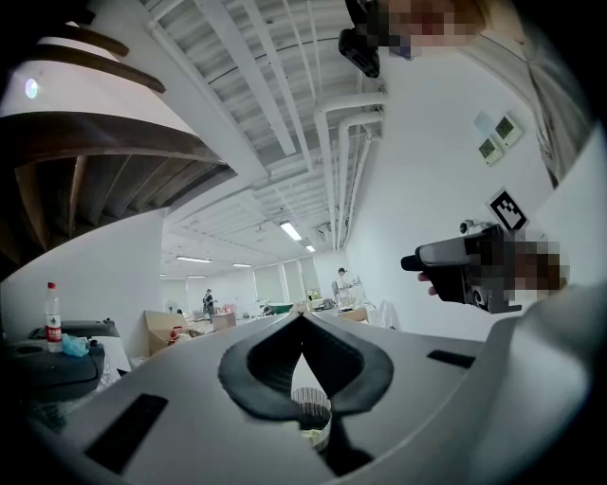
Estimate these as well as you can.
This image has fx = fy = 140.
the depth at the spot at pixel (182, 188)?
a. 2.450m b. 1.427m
b. 1.427m
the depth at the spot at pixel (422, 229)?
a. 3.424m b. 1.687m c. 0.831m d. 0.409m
c. 0.831m
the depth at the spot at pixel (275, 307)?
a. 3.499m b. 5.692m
b. 5.692m
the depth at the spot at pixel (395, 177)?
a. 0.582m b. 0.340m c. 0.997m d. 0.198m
c. 0.997m
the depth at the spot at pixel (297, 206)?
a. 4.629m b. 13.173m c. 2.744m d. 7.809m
c. 2.744m
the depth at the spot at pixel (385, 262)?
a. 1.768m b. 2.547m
a. 1.768m
